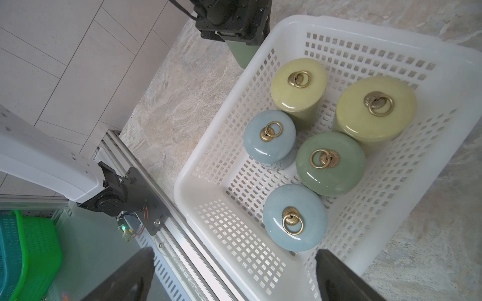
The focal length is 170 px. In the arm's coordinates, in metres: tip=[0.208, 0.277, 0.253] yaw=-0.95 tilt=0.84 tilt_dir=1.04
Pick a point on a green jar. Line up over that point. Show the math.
Green jar: pixel (330, 157)
Spot straight below the gripper: (281, 229)
Gap right in the picture ≈ 0.068 m
Gap up in the picture ≈ 0.082 m
Picture right, in the arm's axes = (cos(yaw), sin(yaw)) = (cos(-0.95), sin(-0.95)) = (0.582, -0.813)
Picture up, in the arm's axes = (-sin(yaw), cos(yaw)) = (0.813, 0.582)
Move = gap right · picture right + gap up · picture up = 0.068 · (0.582, -0.813) + 0.082 · (0.813, 0.582) = (0.106, -0.008) m
Target = tip + move = (0.208, 0.277) + (0.106, -0.008) = (0.314, 0.269) m
Length of the move = √(0.106² + (-0.008)²) = 0.106 m
Lined up before moving (within 0.02 m)? 0.106 ≥ 0.02, so no
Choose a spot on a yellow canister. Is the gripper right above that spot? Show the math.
Yellow canister: pixel (377, 103)
Spot straight below the gripper: (281, 229)
Gap right in the picture ≈ 0.124 m
Gap up in the picture ≈ 0.136 m
Picture right, in the arm's axes = (cos(yaw), sin(yaw)) = (cos(-0.95), sin(-0.95)) = (0.582, -0.813)
Picture up, in the arm's axes = (-sin(yaw), cos(yaw)) = (0.813, 0.582)
Move = gap right · picture right + gap up · picture up = 0.124 · (0.582, -0.813) + 0.136 · (0.813, 0.582) = (0.183, -0.022) m
Target = tip + move = (0.208, 0.277) + (0.183, -0.022) = (0.391, 0.255) m
Length of the move = √(0.183² + (-0.022)²) = 0.184 m
Lined up (within 0.02 m)? 0.184 ≥ 0.02, so no
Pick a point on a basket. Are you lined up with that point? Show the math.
Basket: pixel (223, 187)
Spot straight below the gripper: (281, 229)
Gap right in the picture ≈ -0.138 m
Gap up in the picture ≈ 0.068 m
Picture right, in the arm's axes = (cos(yaw), sin(yaw)) = (cos(-0.95), sin(-0.95)) = (0.582, -0.813)
Picture up, in the arm's axes = (-sin(yaw), cos(yaw)) = (0.813, 0.582)
Move = gap right · picture right + gap up · picture up = -0.138 · (0.582, -0.813) + 0.068 · (0.813, 0.582) = (-0.025, 0.152) m
Target = tip + move = (0.208, 0.277) + (-0.025, 0.152) = (0.183, 0.429) m
Length of the move = √((-0.025)² + 0.152²) = 0.154 m
Lined up (within 0.02 m)? 0.154 ≥ 0.02, so no
